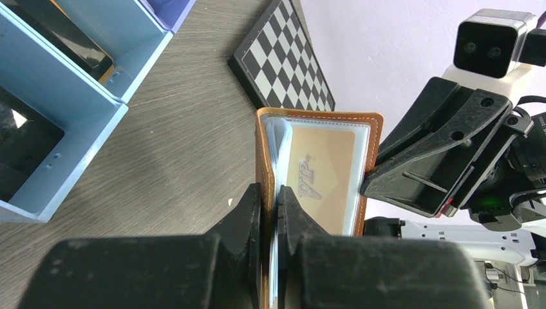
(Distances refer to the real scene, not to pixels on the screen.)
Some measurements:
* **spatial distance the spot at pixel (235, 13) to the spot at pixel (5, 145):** 36 centimeters
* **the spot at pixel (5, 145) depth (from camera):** 16 centimeters
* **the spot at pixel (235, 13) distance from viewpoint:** 43 centimeters
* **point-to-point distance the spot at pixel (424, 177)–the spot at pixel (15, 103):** 27 centimeters
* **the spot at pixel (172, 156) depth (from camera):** 28 centimeters
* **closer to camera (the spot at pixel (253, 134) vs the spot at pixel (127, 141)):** the spot at pixel (127, 141)
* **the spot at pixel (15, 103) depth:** 17 centimeters
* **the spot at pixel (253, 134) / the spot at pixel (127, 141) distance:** 20 centimeters
